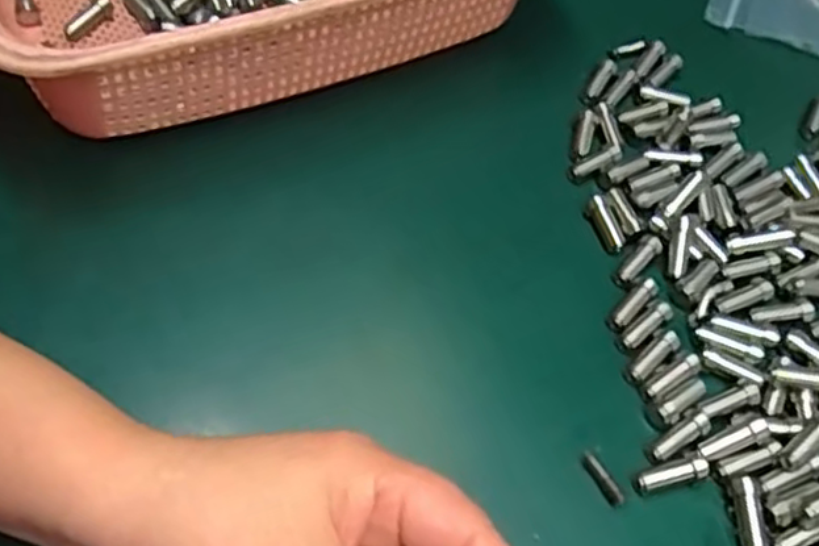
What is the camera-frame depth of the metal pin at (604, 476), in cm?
31.0
